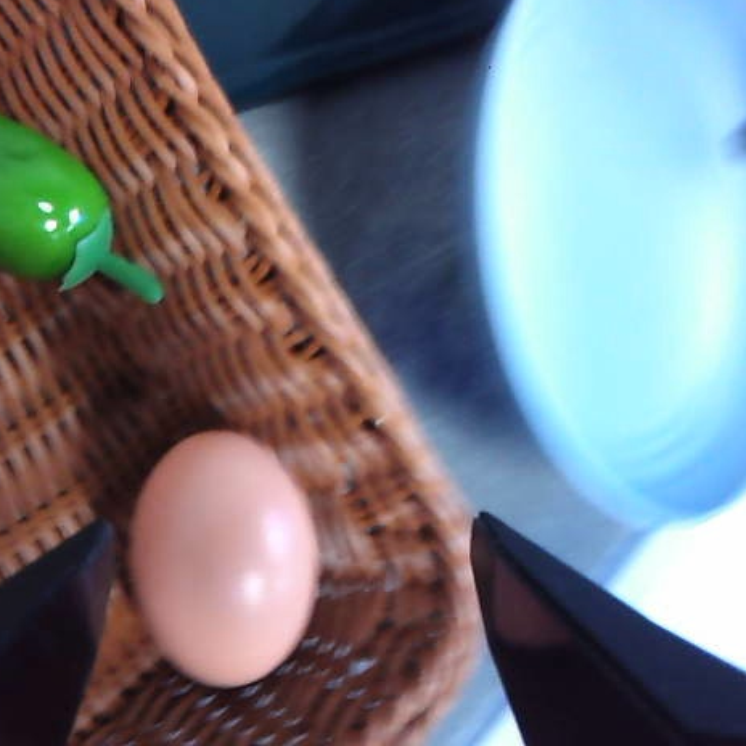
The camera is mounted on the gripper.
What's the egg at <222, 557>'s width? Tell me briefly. The real-world width of the egg at <222, 557> is close to 0.045 m.
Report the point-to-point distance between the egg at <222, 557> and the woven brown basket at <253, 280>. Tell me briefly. The egg at <222, 557> and the woven brown basket at <253, 280> are 0.065 m apart.
